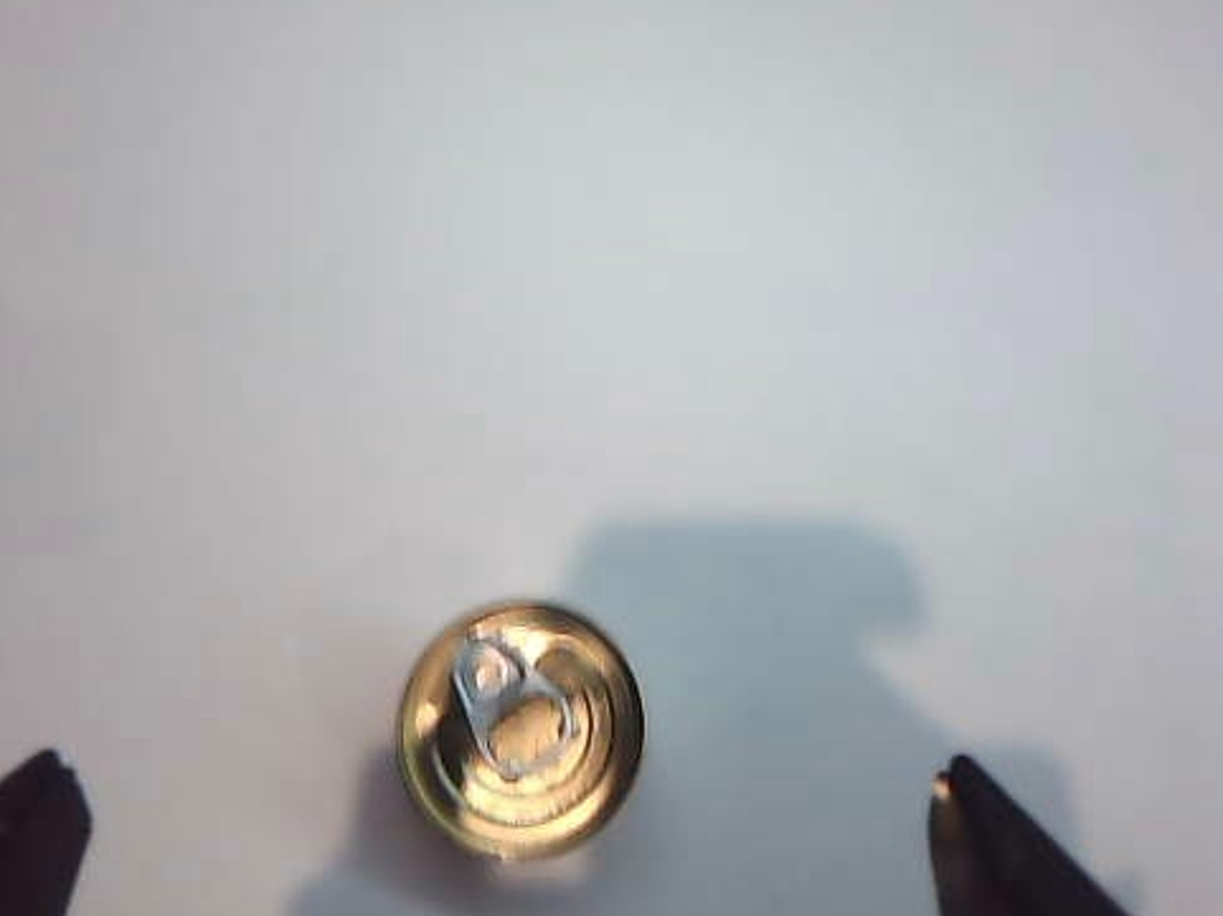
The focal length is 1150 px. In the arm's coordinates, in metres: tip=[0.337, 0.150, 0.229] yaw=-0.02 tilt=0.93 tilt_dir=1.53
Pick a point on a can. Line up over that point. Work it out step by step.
Can: pixel (518, 714)
Where the gripper would land: (557, 808)
Gap right in the picture ≈ -0.009 m
Gap up in the picture ≈ 0.019 m
Picture right, in the arm's axes = (cos(yaw), sin(yaw)) = (cos(-0.02), sin(-0.02)) = (1.000, -0.020)
Picture up, in the arm's axes = (-sin(yaw), cos(yaw)) = (0.020, 1.000)
Move = gap right × picture right + gap up × picture up = -0.009 × (1.000, -0.020) + 0.019 × (0.020, 1.000) = (-0.009, 0.019) m
Target = tip + move = (0.337, 0.150) + (-0.009, 0.019) = (0.328, 0.169) m
Length of the move = √((-0.009)² + 0.019²) = 0.021 m
Lined up before the move (within 0.02 m)? 0.021 ≥ 0.02, so no
